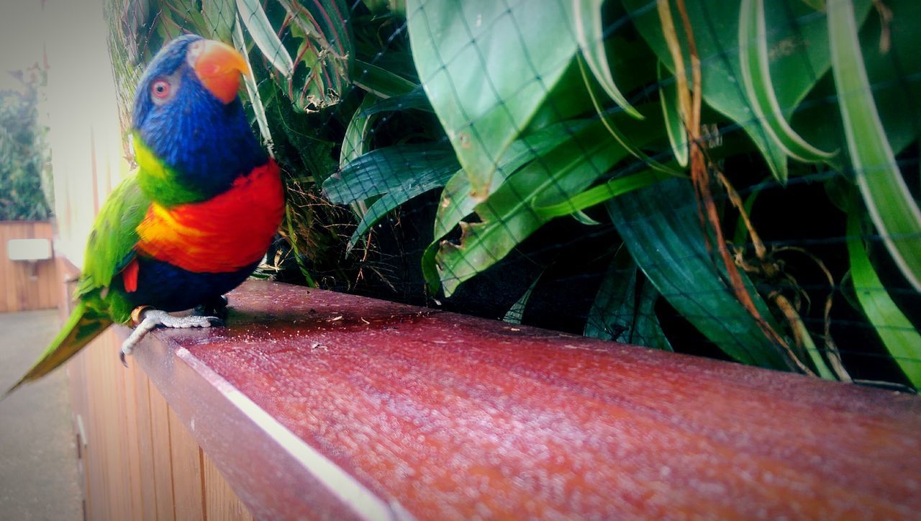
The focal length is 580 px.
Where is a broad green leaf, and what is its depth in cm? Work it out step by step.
Position in the image: (516, 206)
Edge pixels: (441, 274), (607, 136)
Span in pixels = sqrt((607 - 441)^2 + (274 - 136)^2) = 216 px
Actual span ≈ 9.5 cm
Distance from the camera = focal length * actual span / span in pixels = 580 * 9.5 / 216 = 25.5 cm
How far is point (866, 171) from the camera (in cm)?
18.6
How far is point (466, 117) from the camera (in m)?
0.229
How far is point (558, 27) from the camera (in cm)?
20.5
